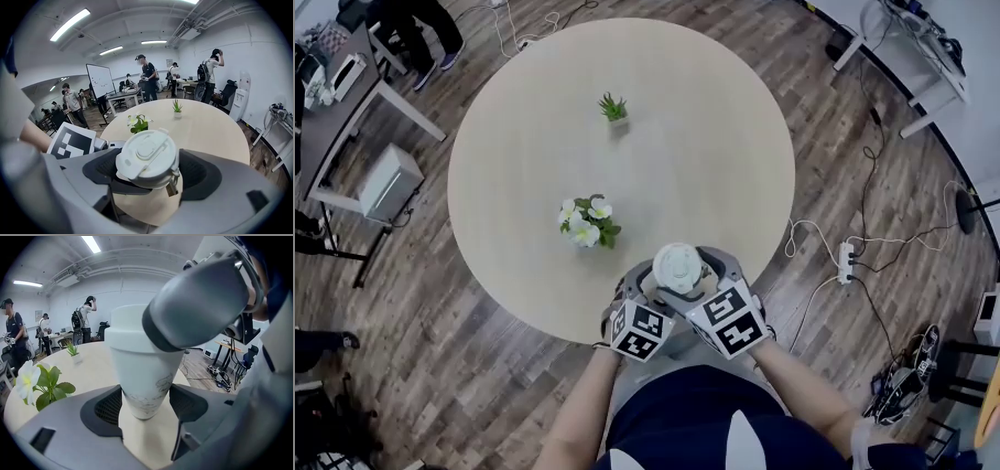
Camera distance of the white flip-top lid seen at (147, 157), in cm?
7 cm
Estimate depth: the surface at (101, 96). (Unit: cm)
166 cm
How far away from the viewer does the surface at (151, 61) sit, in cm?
350 cm
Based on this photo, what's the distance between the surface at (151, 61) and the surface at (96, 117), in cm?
419 cm
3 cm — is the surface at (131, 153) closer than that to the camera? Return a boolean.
False
